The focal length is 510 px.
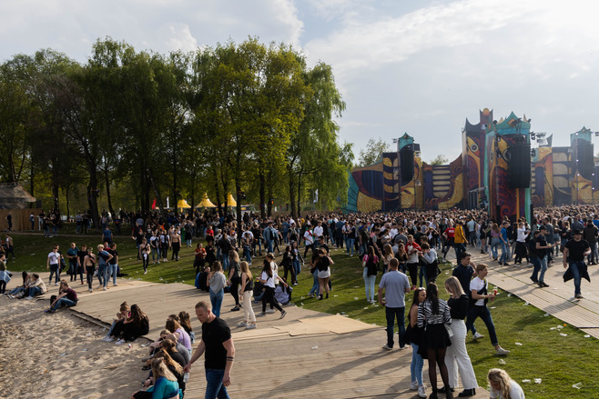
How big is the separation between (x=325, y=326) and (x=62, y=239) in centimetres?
2793

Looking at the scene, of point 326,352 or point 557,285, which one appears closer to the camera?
point 326,352

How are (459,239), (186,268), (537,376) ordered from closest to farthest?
1. (537,376)
2. (459,239)
3. (186,268)

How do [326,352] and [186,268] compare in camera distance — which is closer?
[326,352]

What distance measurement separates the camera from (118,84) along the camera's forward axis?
34723 mm

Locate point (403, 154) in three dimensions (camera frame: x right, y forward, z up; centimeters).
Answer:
(1181, 5685, 511)

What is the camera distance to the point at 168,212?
36073 mm

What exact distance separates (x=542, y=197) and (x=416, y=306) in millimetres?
60311

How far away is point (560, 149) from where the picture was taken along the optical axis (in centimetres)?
6074

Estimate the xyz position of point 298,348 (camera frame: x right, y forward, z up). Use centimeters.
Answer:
(-2, 981, -293)

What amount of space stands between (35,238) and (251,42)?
64.6 feet

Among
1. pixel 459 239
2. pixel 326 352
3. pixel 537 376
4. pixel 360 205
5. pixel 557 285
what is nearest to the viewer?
pixel 537 376

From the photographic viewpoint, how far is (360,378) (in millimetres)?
7904

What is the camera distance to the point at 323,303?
14186 millimetres

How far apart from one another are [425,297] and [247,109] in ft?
88.4

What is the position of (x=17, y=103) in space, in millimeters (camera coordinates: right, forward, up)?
(-21206, 39721, 7235)

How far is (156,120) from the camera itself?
3519 cm

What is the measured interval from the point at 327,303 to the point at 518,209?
1460 centimetres

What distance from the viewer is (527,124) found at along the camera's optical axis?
25.7 m

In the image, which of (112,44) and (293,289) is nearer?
(293,289)

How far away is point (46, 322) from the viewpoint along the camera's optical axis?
15.8 meters

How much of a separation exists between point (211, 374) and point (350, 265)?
587 inches

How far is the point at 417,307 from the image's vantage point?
702 centimetres
